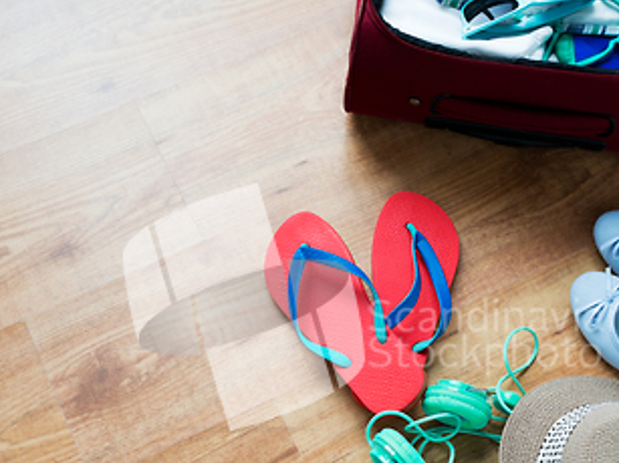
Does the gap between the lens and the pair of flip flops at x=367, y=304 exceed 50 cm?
Yes.

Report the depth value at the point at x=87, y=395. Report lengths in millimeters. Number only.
865

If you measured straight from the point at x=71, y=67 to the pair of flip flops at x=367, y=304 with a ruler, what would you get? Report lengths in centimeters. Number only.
42.5

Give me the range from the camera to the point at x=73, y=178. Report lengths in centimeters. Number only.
91.7

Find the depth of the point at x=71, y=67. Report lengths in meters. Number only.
0.944

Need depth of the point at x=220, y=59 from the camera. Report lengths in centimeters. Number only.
95.3

